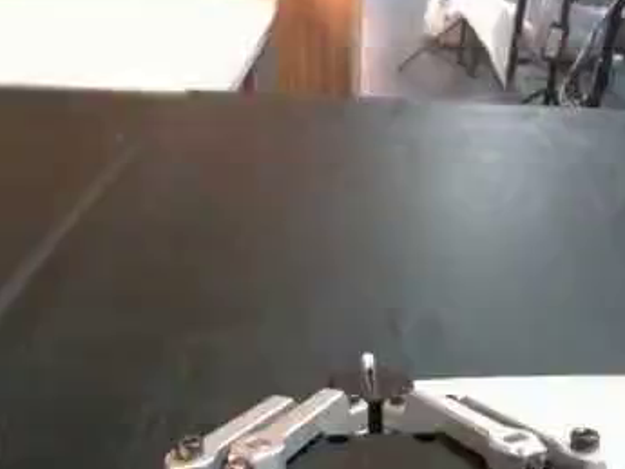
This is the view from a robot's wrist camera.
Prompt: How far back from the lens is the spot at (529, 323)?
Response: 0.283 meters

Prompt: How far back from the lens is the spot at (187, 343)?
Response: 0.278 meters

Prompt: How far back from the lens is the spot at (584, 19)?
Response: 2.705 meters

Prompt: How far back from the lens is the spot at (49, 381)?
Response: 0.260 meters

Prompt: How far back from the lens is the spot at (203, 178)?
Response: 0.419 meters

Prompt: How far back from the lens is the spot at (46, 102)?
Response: 0.550 meters

